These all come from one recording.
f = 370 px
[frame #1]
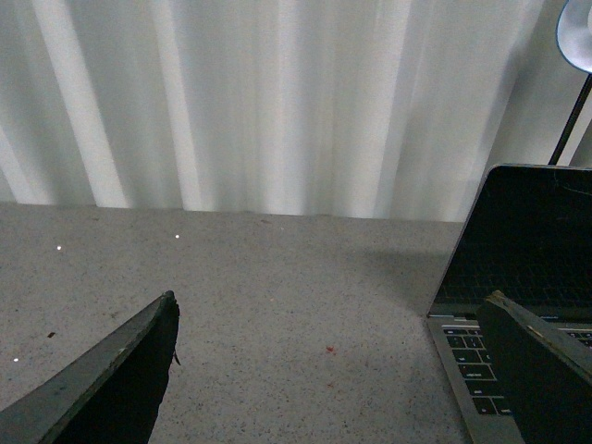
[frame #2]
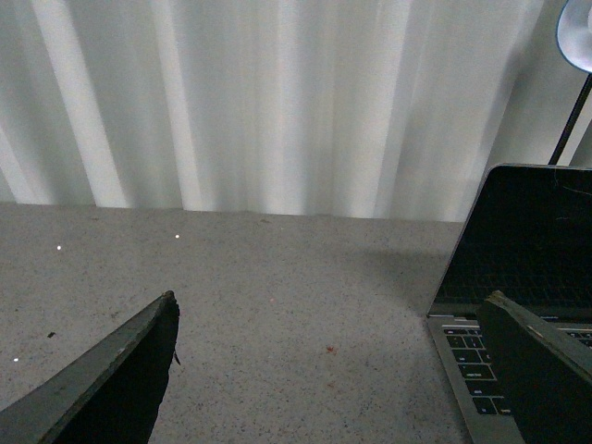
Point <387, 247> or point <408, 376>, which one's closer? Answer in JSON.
{"estimate": "point <408, 376>"}
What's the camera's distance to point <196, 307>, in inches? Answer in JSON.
{"estimate_in": 17.6}
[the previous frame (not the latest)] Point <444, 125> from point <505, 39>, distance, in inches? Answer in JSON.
{"estimate_in": 5.6}
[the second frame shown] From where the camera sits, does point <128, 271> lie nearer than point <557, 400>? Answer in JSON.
{"estimate": false}
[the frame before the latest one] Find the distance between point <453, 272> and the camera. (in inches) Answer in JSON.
{"estimate_in": 15.0}
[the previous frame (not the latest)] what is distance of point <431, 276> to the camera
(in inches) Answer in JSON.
{"estimate_in": 20.3}
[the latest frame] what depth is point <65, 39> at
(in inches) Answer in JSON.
{"estimate_in": 20.0}
